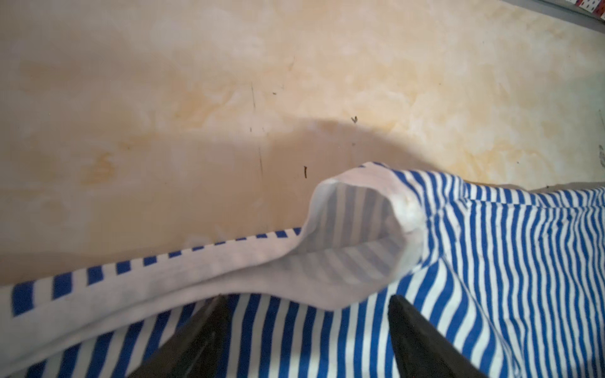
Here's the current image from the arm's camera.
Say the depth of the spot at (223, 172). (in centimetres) 10.8 cm
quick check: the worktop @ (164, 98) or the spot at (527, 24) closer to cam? The worktop @ (164, 98)
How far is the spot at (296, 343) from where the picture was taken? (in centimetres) 10.1 cm
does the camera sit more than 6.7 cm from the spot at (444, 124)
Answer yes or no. Yes
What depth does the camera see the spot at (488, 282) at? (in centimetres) 13.9 cm
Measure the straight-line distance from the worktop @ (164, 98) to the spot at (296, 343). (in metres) 0.131 m
